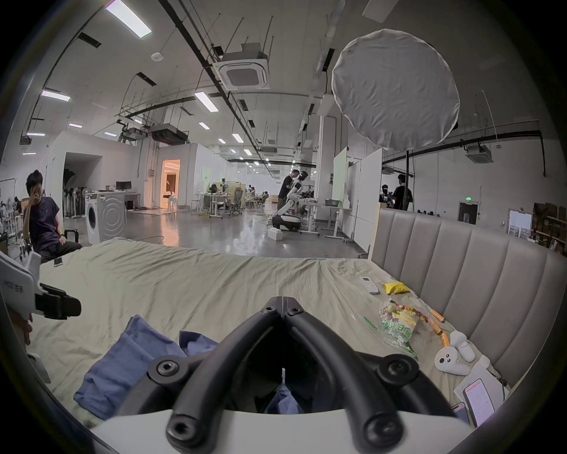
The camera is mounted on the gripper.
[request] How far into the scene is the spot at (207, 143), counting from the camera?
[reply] about 677 centimetres
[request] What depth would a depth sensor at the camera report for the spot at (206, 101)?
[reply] about 343 centimetres
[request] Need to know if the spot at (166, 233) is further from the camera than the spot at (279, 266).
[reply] yep
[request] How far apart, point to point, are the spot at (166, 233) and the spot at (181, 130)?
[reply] about 546 centimetres
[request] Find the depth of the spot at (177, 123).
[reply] about 534 centimetres
